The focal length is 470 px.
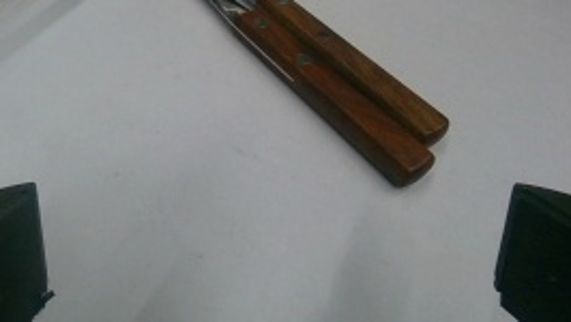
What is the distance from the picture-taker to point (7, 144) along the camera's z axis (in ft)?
0.477

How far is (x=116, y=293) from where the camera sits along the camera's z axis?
4.86 inches

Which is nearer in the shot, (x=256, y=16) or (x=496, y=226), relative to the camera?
(x=496, y=226)

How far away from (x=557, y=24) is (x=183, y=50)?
0.191 meters

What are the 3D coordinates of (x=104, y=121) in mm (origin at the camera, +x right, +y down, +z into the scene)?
(-65, -14, 159)

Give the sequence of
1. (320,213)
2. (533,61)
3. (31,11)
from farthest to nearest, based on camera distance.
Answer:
(533,61), (31,11), (320,213)

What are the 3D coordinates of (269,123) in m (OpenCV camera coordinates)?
(-0.007, -0.014, 0.174)

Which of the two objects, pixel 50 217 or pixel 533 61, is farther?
pixel 533 61

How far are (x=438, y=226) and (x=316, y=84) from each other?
6.5 centimetres

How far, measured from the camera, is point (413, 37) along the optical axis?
0.226m

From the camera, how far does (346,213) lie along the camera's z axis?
156mm

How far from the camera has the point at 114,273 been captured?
0.415 ft

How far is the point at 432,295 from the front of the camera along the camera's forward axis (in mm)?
143

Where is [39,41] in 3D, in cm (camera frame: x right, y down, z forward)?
(-9.9, -4.8, 17.8)

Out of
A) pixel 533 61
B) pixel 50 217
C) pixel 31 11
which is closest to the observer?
pixel 50 217

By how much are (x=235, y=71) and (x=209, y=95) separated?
1.7cm

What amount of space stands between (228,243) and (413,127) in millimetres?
79

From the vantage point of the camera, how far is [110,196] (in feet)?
0.464

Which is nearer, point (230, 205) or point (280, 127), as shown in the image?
point (230, 205)

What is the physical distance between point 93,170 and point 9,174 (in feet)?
0.085

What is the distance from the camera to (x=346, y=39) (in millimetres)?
215

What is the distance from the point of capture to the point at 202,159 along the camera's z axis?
0.157 metres
